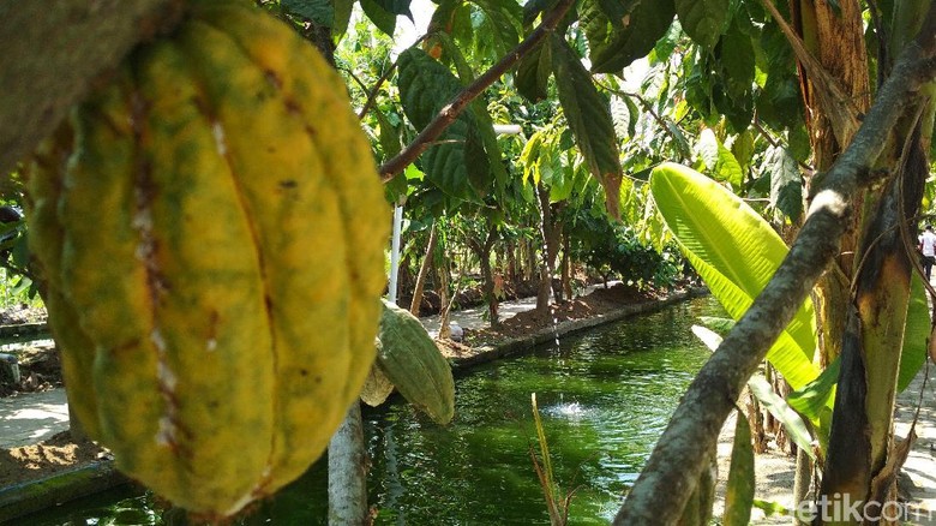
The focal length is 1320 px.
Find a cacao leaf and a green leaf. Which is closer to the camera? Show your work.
Cacao leaf: pixel (588, 118), depth ≈ 216.7 cm
Green leaf: pixel (732, 257), depth ≈ 281.4 cm
Depths: 216.7 < 281.4
Closer: cacao leaf
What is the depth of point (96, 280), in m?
1.816
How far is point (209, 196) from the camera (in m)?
1.817
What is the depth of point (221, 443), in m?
1.823
